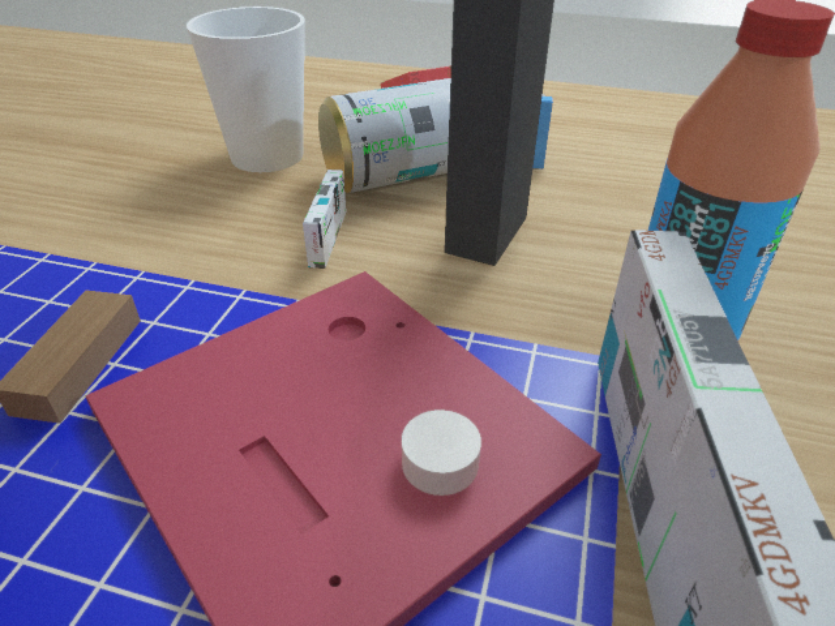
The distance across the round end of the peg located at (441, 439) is 3.1 cm.
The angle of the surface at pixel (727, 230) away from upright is 0 degrees.
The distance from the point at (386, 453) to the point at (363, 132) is 23.4 cm.
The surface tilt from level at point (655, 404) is 90 degrees.
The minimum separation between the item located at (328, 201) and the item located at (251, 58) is 7.3 cm.
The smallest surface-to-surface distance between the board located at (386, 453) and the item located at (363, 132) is 9.2 cm.
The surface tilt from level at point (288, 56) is 83 degrees.
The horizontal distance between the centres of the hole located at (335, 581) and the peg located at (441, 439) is 6.3 cm.
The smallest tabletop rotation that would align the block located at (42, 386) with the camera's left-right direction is 81 degrees.
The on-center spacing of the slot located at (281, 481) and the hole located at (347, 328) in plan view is 9.5 cm.
